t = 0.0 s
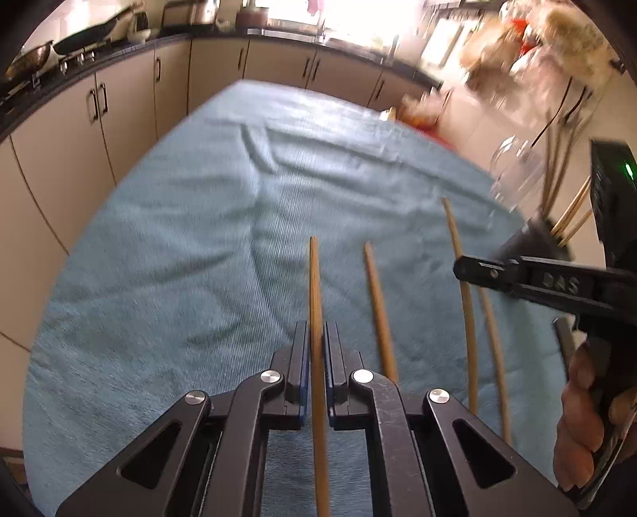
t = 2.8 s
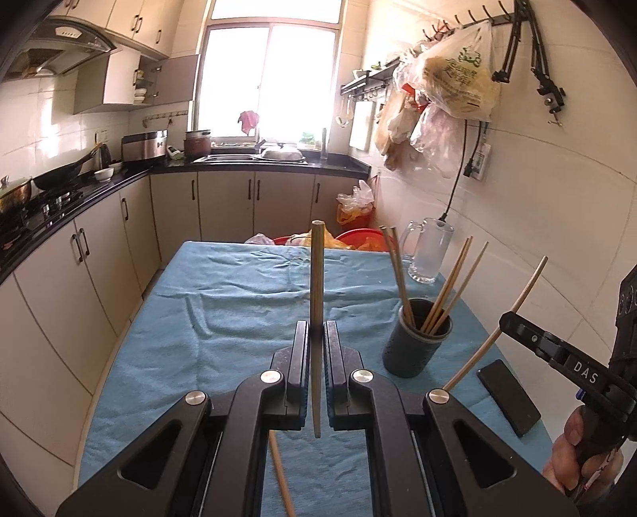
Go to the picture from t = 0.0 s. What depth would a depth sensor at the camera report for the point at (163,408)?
9.7 cm.
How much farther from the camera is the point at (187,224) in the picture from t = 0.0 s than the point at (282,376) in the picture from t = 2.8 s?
8.8 cm.
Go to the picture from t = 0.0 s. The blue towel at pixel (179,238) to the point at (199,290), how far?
4.6 cm.
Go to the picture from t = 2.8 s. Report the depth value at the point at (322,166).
143.7 cm.
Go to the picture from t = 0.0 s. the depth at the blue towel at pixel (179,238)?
15.8 cm.
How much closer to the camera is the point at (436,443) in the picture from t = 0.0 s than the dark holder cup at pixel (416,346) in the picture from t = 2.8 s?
24.5 cm.
